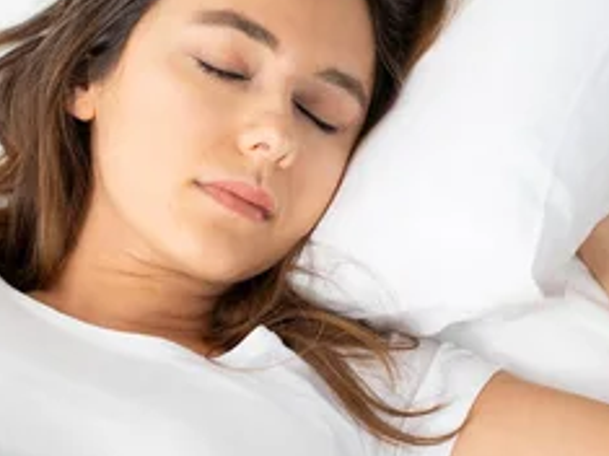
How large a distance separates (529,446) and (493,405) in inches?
1.9

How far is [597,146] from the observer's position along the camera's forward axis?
140cm

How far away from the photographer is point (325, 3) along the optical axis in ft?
4.74

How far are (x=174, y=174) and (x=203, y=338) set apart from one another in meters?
0.18

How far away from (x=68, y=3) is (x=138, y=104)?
0.55 ft

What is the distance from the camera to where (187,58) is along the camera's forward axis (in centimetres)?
142

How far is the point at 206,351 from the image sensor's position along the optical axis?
4.84 feet

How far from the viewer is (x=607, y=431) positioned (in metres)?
1.35

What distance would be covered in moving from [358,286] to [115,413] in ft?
0.78

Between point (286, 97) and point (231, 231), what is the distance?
0.12m

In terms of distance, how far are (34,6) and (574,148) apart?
1.67 ft

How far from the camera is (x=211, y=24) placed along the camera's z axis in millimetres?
1422

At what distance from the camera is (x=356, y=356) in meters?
1.43

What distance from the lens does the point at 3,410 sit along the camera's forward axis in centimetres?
131

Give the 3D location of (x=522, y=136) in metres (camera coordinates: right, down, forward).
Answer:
(0.17, -0.07, 1.39)

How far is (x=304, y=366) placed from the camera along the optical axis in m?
1.41

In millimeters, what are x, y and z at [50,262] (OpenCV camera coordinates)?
(-220, 30, 1525)

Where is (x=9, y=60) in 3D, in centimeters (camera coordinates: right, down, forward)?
(-26, -15, 156)
